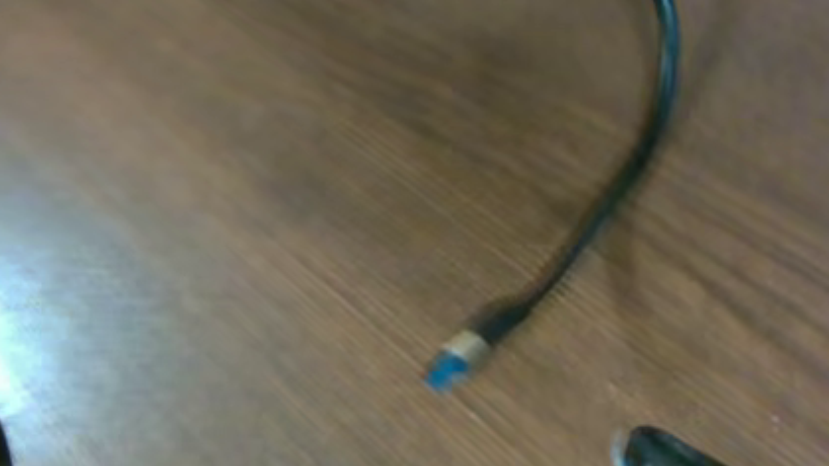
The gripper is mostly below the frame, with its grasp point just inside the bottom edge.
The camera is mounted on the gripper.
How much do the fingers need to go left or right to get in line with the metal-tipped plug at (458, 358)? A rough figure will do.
In the left-right direction, the metal-tipped plug at (458, 358) is displaced from the claw by 43 millimeters to the right.
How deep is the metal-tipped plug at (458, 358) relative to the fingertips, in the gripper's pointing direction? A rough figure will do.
Measured along the approach axis, the fingertips are short of the metal-tipped plug at (458, 358) by 94 millimeters.
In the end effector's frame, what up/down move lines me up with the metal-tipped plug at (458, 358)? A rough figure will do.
The up/down move of the end effector in its own frame that lines it up with the metal-tipped plug at (458, 358) is 53 millimeters down.
